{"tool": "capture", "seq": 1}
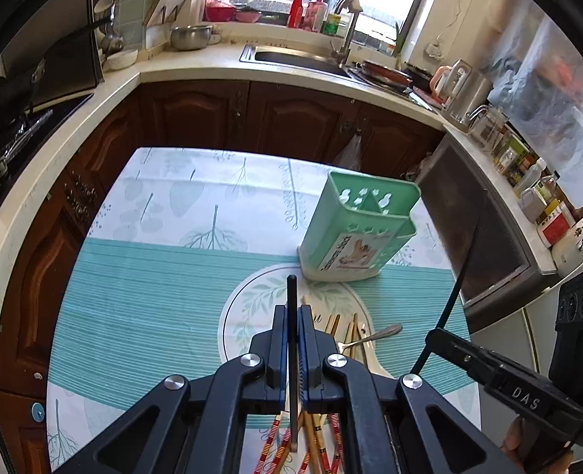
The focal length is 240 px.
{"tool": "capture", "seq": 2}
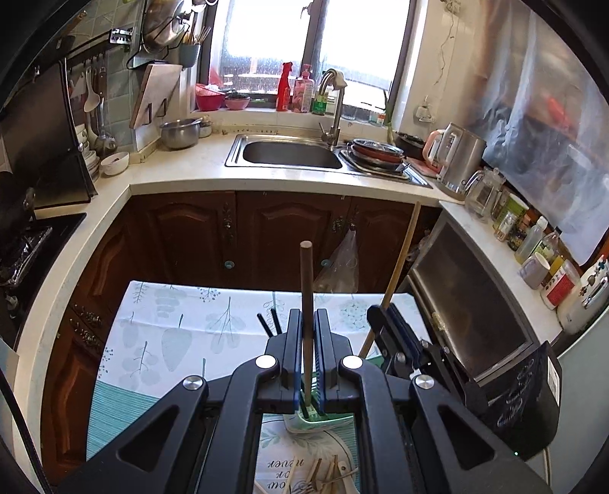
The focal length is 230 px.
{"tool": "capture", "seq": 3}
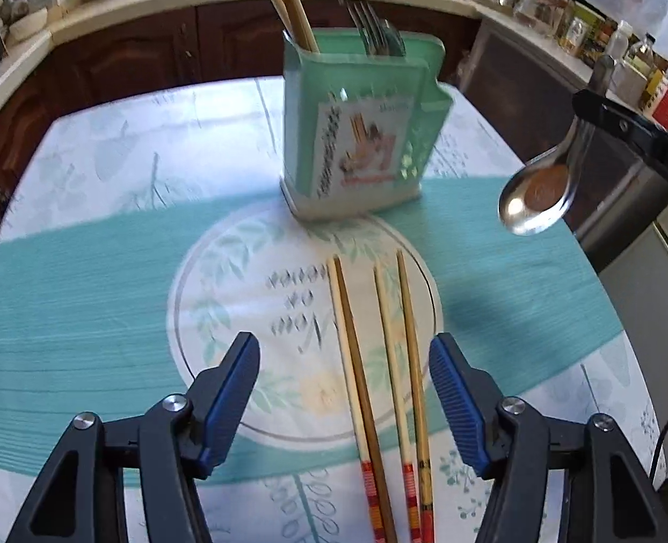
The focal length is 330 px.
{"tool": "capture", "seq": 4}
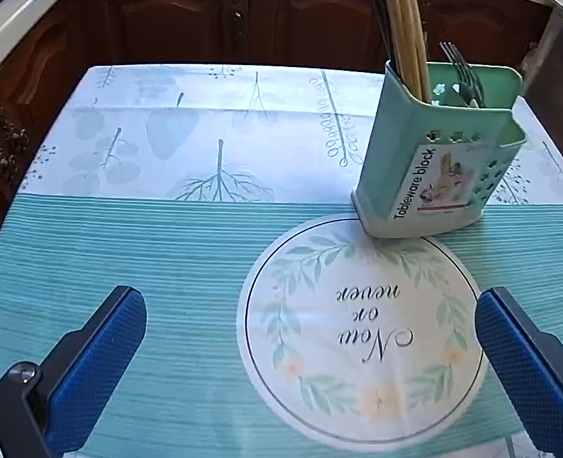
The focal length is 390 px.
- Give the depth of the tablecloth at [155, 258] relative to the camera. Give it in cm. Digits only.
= 31.5
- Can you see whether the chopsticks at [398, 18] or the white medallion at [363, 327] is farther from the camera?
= white medallion
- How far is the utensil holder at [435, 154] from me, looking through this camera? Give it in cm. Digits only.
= 25.6
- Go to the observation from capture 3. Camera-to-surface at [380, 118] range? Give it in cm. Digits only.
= 20.5
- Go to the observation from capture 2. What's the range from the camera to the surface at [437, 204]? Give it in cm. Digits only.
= 76.9
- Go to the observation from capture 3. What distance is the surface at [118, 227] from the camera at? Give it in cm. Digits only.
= 25.2
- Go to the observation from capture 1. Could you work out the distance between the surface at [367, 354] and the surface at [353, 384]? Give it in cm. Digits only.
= 25.1
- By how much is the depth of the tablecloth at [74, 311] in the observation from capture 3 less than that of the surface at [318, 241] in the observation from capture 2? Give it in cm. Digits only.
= 62.4
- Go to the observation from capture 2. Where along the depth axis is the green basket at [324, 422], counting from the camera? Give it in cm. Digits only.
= 19.6
